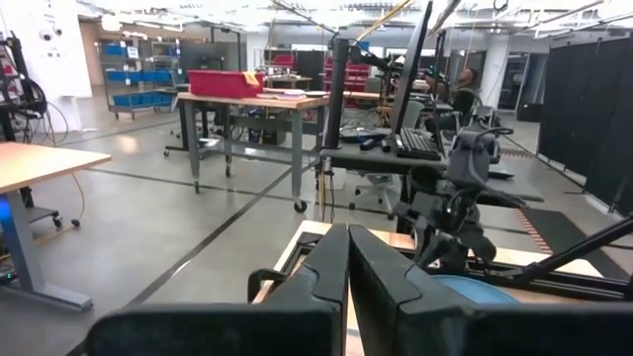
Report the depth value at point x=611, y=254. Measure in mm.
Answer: 2433
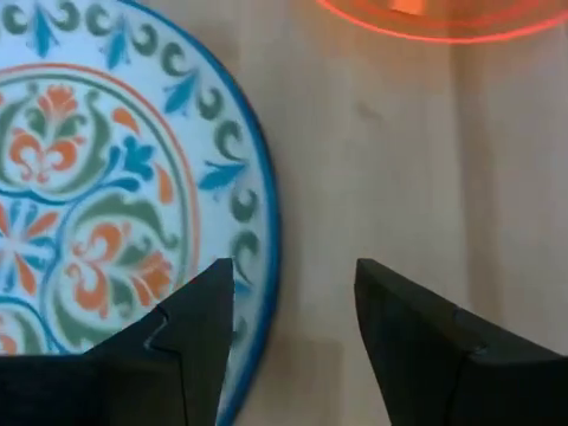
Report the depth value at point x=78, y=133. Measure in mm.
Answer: 147
